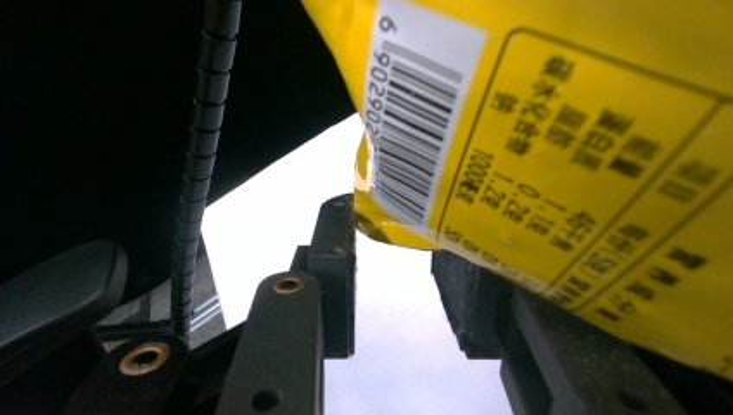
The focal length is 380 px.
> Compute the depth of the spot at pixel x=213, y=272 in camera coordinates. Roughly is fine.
338 mm
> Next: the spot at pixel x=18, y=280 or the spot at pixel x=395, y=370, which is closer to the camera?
The spot at pixel x=395, y=370
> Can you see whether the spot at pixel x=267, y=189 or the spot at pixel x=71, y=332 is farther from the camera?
The spot at pixel x=267, y=189
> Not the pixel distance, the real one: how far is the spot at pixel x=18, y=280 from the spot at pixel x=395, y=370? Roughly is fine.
259 mm
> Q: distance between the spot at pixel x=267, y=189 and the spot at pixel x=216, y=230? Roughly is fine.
65 mm
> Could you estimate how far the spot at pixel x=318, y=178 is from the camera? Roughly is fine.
369 mm
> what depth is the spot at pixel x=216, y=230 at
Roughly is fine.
377 mm
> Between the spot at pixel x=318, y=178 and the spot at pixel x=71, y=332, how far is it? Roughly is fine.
221 mm
